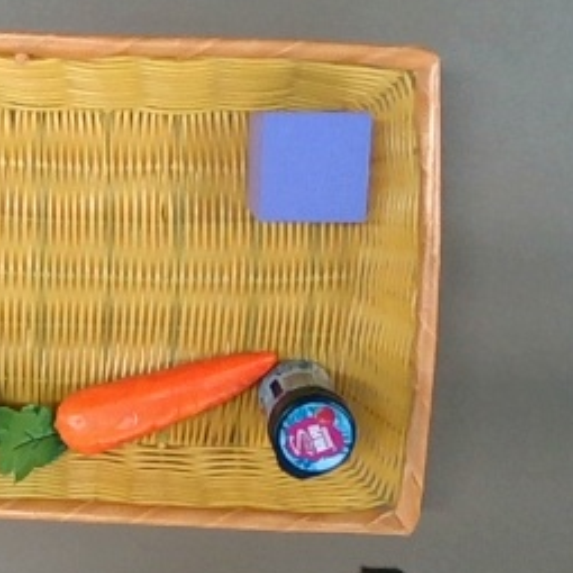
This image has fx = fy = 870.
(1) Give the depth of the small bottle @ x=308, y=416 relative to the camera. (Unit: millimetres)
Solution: 482mm.
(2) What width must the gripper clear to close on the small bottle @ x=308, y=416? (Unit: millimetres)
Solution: 45mm.
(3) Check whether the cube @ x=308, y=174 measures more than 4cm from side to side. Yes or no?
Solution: Yes.
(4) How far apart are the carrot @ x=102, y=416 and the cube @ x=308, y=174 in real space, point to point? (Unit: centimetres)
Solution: 19.2cm.
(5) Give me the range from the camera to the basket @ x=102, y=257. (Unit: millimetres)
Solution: 555mm.
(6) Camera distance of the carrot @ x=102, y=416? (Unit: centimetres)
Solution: 53.6cm.
